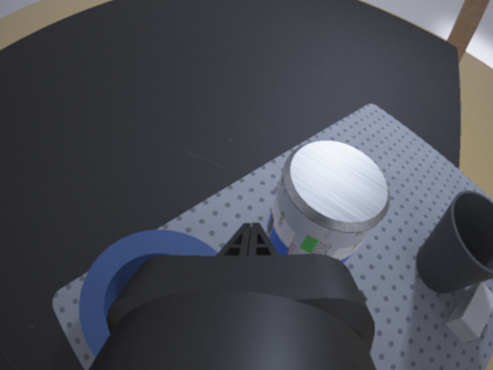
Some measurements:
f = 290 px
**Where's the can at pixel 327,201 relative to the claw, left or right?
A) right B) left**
A

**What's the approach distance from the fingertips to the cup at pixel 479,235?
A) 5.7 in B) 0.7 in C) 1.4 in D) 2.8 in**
D

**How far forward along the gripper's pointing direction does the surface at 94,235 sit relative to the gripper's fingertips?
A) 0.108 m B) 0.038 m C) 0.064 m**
C

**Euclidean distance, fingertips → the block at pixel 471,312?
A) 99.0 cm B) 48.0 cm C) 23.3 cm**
C

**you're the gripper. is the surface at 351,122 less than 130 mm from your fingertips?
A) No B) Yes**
A

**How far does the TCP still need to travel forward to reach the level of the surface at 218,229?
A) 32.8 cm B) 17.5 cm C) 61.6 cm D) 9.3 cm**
D

